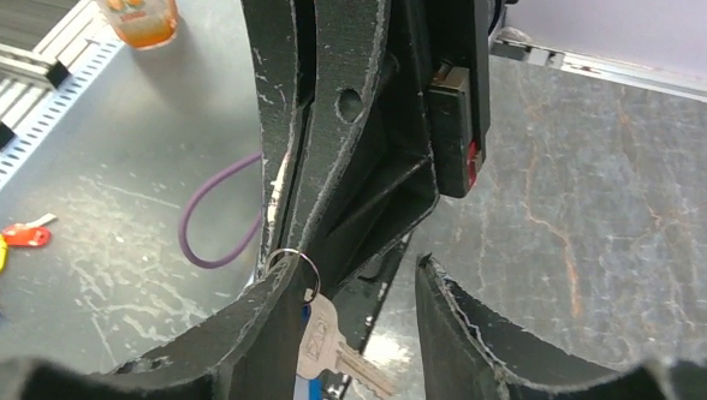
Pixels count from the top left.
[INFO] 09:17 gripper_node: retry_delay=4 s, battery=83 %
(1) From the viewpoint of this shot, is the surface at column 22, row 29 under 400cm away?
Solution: yes
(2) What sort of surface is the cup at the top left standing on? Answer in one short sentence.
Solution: It is standing on a scratched, grey, metallic-looking surface.
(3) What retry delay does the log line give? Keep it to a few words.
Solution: 4 s
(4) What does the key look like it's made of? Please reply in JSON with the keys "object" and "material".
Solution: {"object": "key", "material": "metal"}
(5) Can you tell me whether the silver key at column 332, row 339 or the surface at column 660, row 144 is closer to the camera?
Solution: silver key at column 332, row 339
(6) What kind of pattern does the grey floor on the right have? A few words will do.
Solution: Marble-like, with brownish veins
